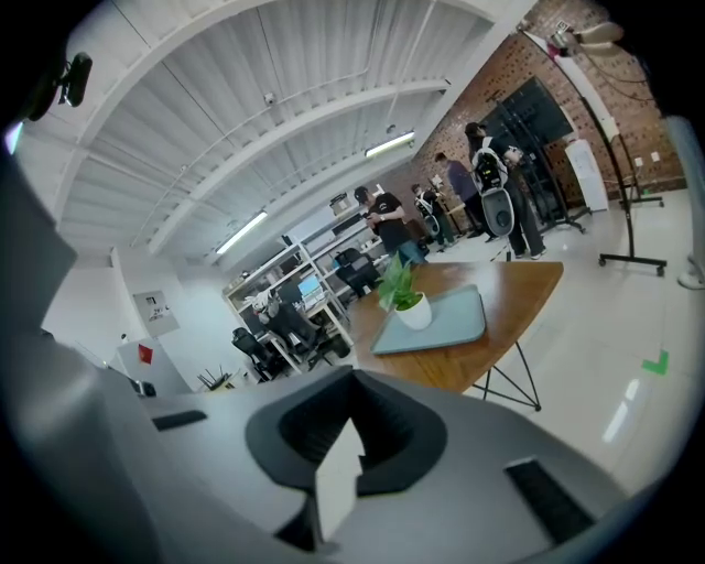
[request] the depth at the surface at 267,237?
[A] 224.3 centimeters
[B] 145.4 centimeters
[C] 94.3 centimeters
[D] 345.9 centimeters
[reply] D
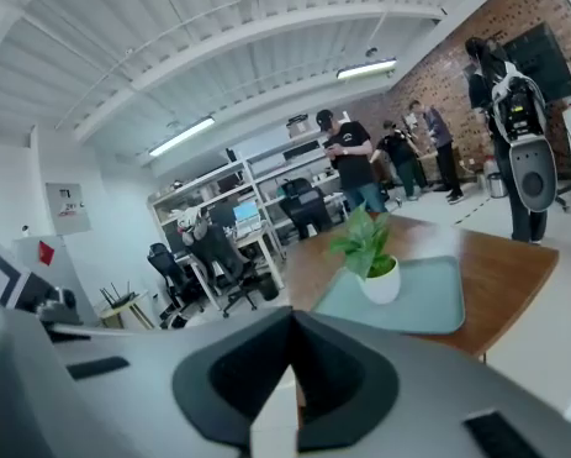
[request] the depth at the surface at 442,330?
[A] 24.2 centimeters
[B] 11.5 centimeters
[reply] A
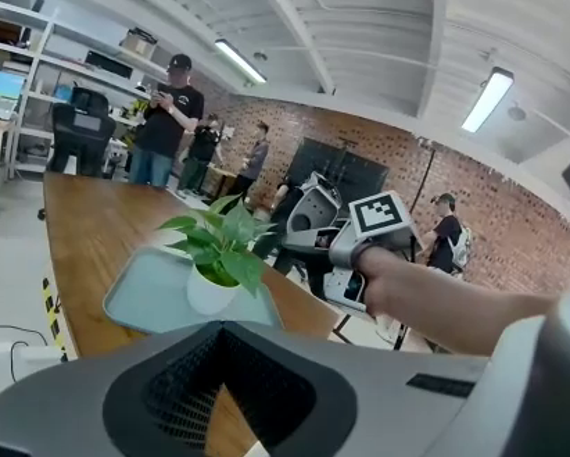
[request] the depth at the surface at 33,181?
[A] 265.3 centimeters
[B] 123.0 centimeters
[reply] B
